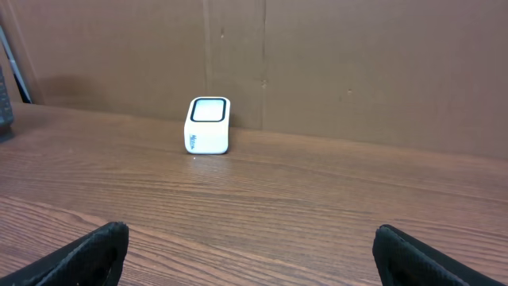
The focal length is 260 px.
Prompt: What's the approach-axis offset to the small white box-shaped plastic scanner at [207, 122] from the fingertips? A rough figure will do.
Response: 42 cm

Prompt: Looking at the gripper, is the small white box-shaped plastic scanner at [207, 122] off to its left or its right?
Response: left

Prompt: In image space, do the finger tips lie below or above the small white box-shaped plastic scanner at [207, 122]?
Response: below

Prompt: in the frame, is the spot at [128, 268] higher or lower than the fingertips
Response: lower

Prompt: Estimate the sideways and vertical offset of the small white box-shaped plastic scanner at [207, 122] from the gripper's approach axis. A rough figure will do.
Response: left: 9 cm, down: 11 cm

